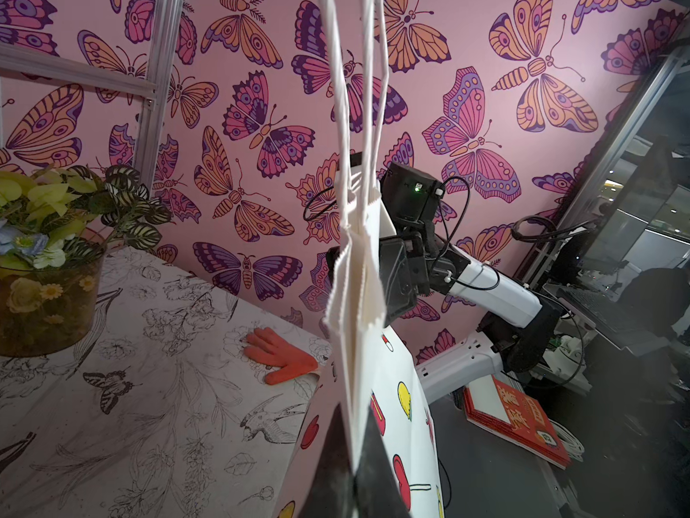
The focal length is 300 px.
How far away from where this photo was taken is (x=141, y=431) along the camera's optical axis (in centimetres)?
48.0

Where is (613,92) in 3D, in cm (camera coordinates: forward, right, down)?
(56.9, 53.9, -31.2)

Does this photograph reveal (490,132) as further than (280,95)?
No

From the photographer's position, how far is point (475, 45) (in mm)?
595

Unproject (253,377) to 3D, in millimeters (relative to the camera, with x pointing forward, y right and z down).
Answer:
(638, -190, 231)

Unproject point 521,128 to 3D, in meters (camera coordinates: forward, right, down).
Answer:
(0.622, 0.382, -0.263)

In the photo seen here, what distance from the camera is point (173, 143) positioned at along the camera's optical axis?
785 mm

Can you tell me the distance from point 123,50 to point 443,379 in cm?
89.3

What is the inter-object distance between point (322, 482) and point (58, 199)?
21.91 inches

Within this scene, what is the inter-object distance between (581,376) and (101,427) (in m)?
1.44

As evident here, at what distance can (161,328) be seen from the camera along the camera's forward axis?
0.66 m

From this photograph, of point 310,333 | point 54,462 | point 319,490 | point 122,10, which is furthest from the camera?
point 310,333

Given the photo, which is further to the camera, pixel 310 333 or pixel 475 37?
pixel 310 333

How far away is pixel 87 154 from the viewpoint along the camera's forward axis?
2.191 ft

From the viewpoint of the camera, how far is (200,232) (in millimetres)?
849

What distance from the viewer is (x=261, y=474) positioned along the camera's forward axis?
490 millimetres

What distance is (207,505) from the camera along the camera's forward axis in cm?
43.3

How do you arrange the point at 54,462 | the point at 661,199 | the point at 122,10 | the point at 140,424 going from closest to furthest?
the point at 54,462 < the point at 140,424 < the point at 661,199 < the point at 122,10

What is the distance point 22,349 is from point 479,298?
725mm

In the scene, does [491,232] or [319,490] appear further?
[491,232]

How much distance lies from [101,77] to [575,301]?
1.06 meters

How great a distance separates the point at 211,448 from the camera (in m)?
0.50

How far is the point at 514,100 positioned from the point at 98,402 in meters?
0.92
